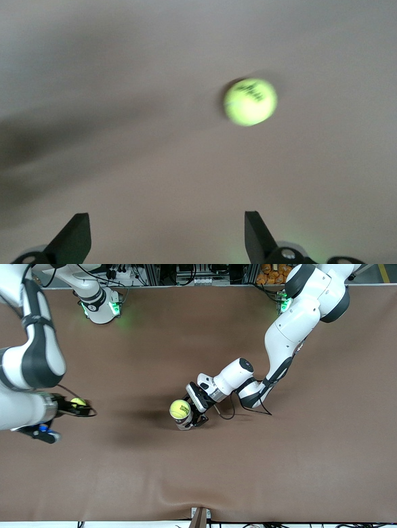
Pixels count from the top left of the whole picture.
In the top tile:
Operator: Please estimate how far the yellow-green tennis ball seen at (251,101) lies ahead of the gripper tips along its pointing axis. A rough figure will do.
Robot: 8 inches
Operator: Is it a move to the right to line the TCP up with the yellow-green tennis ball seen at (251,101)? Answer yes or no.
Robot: Yes
